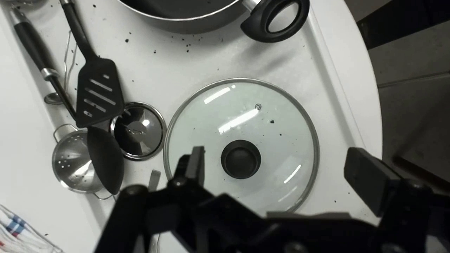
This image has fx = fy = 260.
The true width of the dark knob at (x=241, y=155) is 2.3 inches.
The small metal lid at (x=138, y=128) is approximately 3.6 inches in width.
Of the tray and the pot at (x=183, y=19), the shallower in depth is the pot.
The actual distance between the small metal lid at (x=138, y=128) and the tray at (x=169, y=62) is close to 4.9 inches.
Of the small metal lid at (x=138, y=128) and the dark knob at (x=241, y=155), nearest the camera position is the dark knob.
